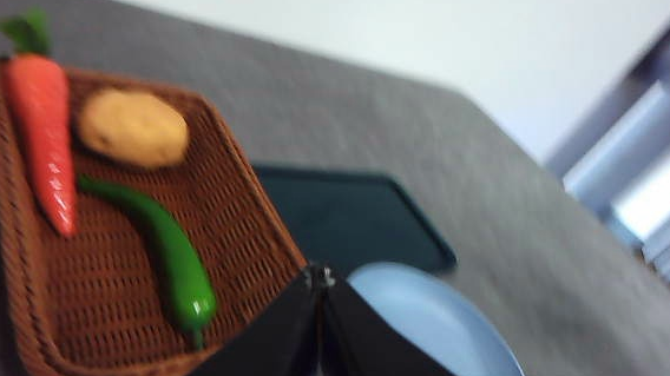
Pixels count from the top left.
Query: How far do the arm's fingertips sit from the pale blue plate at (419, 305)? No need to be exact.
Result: 42 centimeters.
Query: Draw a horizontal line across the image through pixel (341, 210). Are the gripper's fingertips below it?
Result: Yes.
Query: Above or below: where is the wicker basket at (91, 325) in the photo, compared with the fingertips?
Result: Below.
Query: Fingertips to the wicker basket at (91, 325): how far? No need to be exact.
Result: 26 centimeters.
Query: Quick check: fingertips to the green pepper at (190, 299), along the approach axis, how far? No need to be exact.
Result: 19 centimeters.
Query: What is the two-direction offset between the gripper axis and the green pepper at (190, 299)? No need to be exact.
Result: Left: 9 centimeters and down: 13 centimeters.
